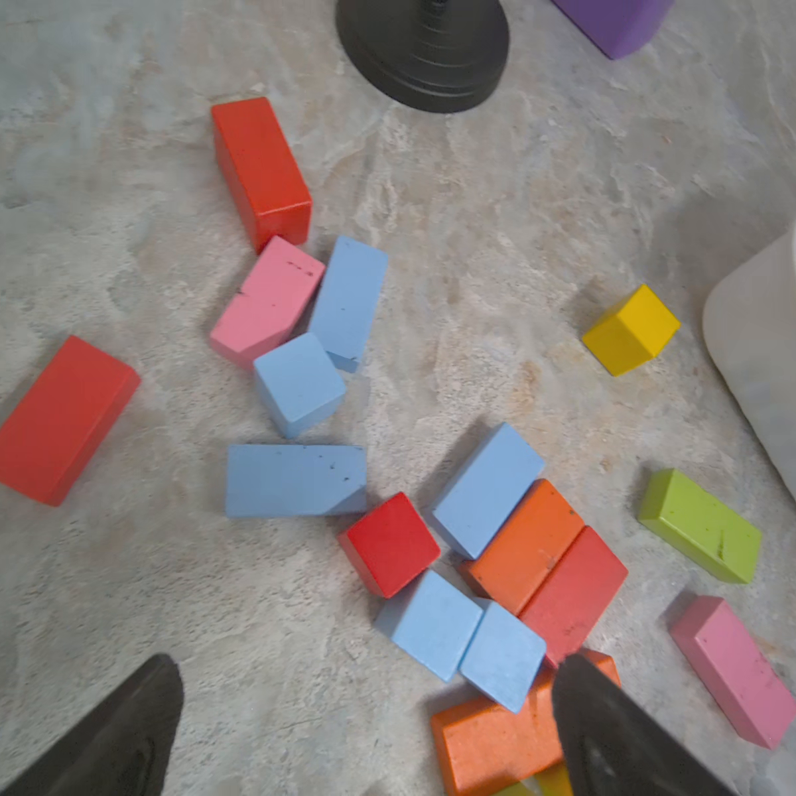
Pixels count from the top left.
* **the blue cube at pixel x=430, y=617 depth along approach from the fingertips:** 5.8 cm
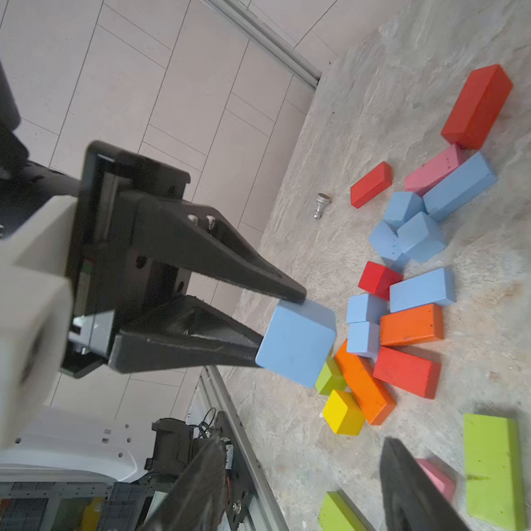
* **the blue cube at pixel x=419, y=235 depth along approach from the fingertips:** 21.4 cm
